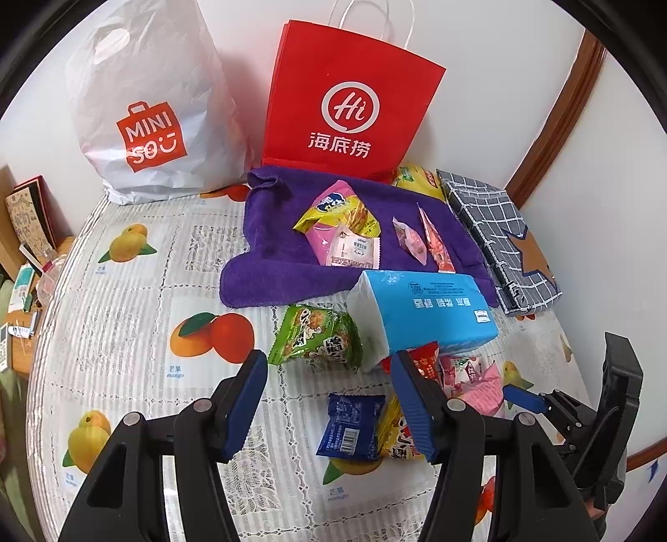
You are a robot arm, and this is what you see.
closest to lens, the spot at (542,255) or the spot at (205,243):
spot at (205,243)
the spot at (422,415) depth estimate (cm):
7.5
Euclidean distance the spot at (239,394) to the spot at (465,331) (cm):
22.1
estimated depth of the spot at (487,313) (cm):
25.0
